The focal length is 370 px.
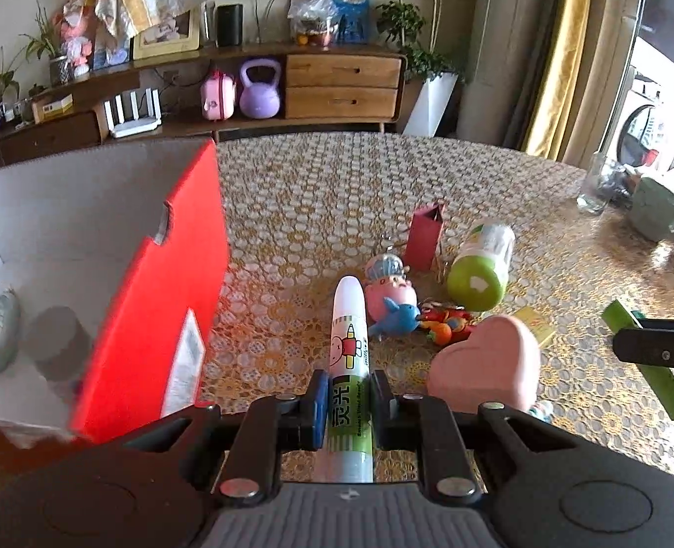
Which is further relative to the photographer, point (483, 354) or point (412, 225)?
point (412, 225)

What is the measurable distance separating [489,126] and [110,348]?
186.3cm

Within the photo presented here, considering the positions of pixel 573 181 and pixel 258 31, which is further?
pixel 258 31

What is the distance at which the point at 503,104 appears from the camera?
1.50 meters

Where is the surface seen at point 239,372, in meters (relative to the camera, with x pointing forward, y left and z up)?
(0.220, 0.061, -0.061)

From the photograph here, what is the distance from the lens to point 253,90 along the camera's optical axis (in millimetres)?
1368

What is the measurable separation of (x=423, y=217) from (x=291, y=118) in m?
1.37

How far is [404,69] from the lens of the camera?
1414 millimetres

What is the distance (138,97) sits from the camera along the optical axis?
4.465 ft

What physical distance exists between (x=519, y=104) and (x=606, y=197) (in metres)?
1.31

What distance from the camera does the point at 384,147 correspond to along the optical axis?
49.5 cm

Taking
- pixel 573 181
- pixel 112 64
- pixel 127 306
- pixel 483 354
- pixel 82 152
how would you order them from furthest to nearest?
pixel 112 64 > pixel 573 181 > pixel 82 152 > pixel 483 354 > pixel 127 306

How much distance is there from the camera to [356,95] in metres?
1.46

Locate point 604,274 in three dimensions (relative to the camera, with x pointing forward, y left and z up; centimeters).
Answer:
(32.2, -28.7, 0.3)

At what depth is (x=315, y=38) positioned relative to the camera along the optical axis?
136.8 centimetres

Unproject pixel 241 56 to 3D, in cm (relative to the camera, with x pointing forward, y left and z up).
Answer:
(127.0, 38.9, 87.6)

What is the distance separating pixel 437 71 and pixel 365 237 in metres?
1.46

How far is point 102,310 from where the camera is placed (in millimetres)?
242

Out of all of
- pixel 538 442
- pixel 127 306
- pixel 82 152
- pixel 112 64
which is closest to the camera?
pixel 538 442

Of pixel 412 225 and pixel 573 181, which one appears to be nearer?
pixel 412 225

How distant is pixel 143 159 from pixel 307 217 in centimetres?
16.6

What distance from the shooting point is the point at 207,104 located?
1352mm

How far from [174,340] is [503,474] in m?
0.16
